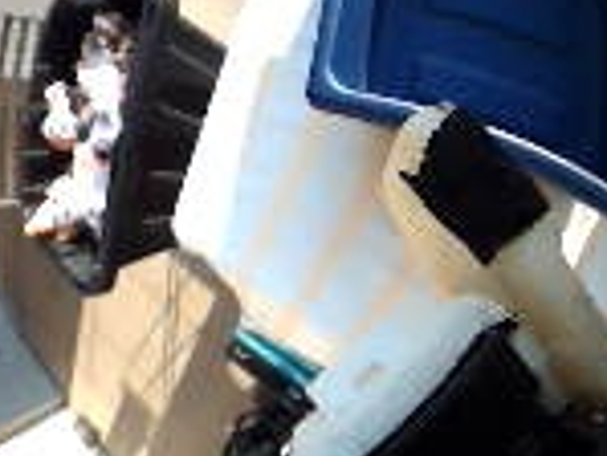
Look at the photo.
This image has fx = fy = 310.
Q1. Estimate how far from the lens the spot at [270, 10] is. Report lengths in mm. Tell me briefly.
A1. Roughly 279 mm from the viewpoint.

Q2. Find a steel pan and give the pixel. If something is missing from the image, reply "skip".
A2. skip

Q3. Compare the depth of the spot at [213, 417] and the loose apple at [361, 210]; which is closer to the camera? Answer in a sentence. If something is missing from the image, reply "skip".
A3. skip

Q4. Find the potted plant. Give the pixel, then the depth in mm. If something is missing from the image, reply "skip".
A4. skip

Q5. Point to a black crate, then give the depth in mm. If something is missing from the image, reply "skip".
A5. [112, 128], 402 mm

